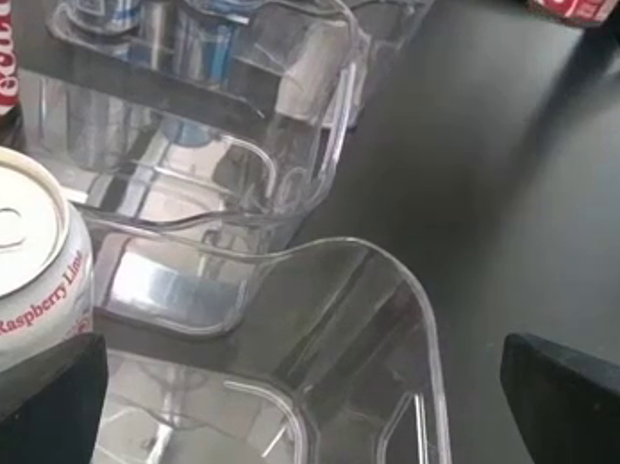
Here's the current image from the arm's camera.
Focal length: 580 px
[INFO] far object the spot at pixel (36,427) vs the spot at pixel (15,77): The spot at pixel (15,77).
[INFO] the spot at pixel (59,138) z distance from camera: 0.33 metres.
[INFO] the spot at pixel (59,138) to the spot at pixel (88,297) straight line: 0.20 metres.
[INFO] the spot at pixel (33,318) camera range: 0.14 metres.
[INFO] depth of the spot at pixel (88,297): 0.16 metres.
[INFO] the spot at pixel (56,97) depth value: 0.35 metres.
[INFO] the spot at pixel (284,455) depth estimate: 0.25 metres.
